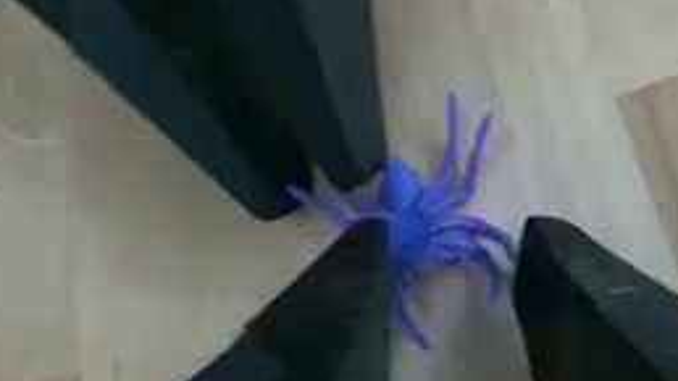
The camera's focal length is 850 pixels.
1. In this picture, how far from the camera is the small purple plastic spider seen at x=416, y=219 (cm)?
Roughly 11.6 cm.
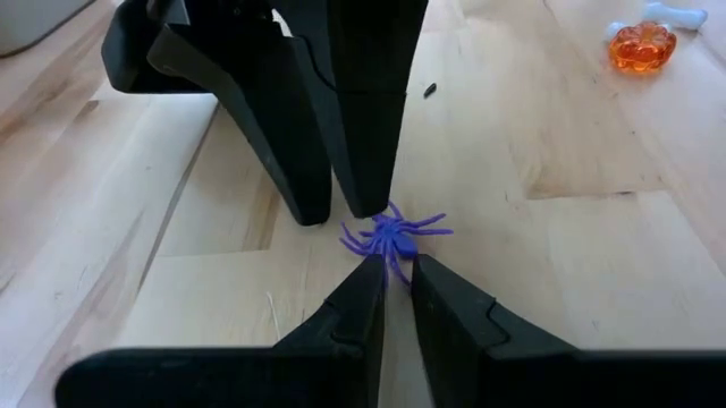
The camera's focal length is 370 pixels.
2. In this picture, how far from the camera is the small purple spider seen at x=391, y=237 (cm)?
Roughly 11.9 cm.
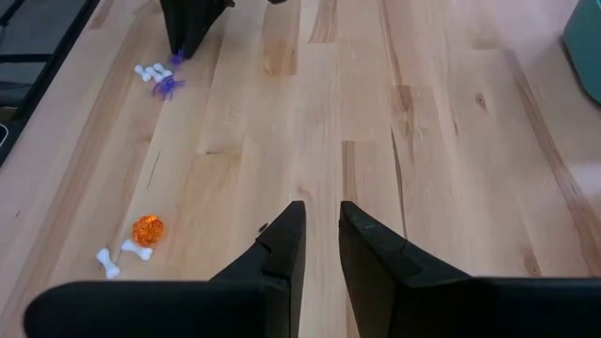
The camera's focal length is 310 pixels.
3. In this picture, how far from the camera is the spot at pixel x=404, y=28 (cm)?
Roughly 33.4 cm.
